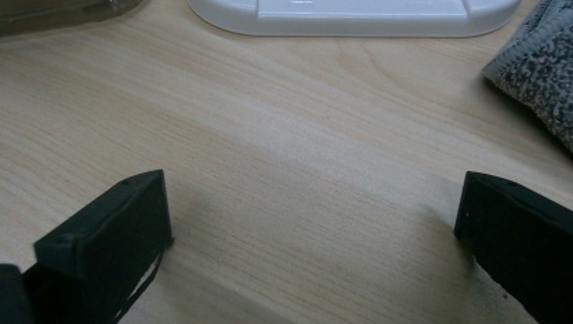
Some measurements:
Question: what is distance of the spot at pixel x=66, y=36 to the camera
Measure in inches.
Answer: It's 5.5 in away.

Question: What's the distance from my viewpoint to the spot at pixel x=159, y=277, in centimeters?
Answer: About 9.1 cm.

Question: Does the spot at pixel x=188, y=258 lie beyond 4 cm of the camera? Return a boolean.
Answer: True

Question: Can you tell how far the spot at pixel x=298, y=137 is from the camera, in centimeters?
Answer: Depth: 11.5 cm.

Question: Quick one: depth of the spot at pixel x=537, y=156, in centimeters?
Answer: Roughly 11.1 cm.

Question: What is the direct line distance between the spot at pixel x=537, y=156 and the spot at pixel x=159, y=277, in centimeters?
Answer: About 13.9 cm, straight-line.

